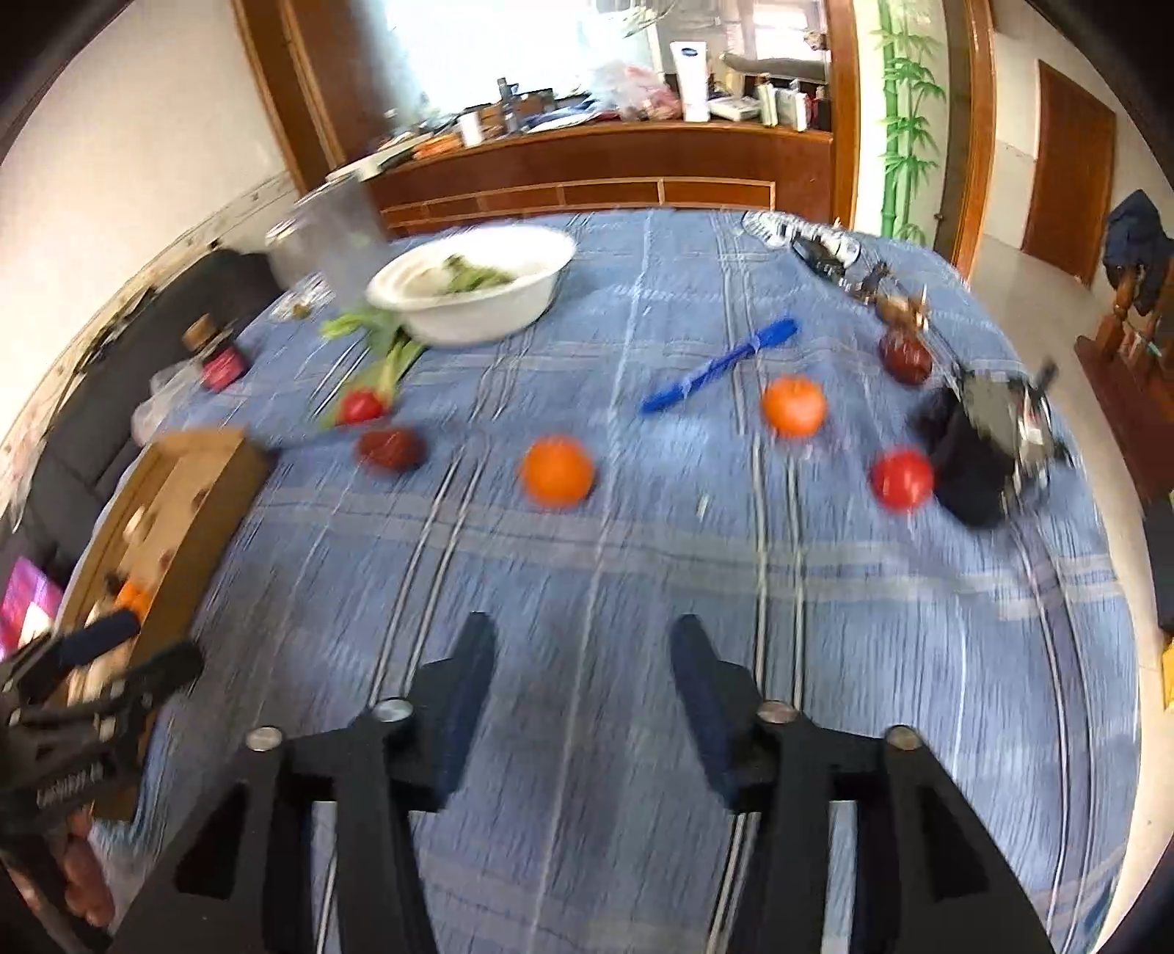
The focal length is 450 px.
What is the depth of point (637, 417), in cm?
22.2
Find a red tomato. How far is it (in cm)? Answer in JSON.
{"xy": [902, 475], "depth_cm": 16.2}
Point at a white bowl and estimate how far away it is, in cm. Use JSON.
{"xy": [532, 253], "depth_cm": 31.4}
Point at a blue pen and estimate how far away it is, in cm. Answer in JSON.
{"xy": [780, 332], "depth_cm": 25.6}
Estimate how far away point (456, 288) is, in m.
0.308
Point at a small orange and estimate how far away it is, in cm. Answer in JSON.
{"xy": [556, 472], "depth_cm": 19.5}
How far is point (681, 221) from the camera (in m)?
0.386
